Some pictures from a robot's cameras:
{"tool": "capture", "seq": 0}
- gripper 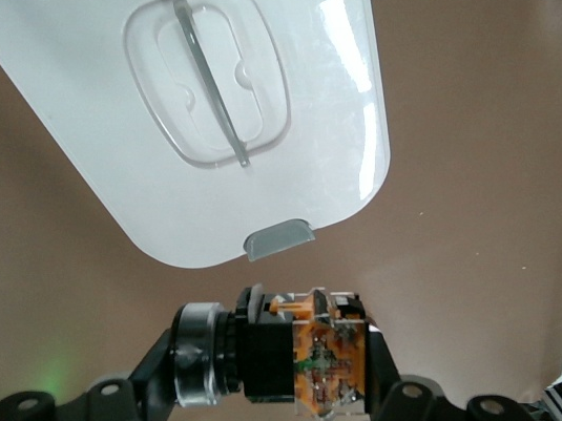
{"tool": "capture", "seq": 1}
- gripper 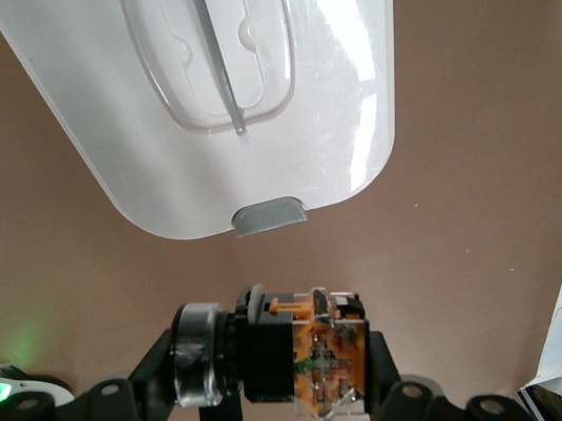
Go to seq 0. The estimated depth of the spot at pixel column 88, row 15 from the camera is 0.25 m.
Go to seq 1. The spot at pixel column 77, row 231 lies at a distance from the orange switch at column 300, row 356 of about 0.49 m.
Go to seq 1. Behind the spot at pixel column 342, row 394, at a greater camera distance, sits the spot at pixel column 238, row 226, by 0.23 m.
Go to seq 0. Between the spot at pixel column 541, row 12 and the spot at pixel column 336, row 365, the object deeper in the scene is the spot at pixel column 541, row 12.
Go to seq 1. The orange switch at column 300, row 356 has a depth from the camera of 0.13 m.
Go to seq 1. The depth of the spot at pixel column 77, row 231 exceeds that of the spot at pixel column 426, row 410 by 0.43 m.
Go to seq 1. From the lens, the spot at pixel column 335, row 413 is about 0.13 m away.
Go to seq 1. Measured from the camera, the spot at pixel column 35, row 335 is 0.65 m away.
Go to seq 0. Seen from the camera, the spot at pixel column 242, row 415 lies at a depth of 0.83 m.
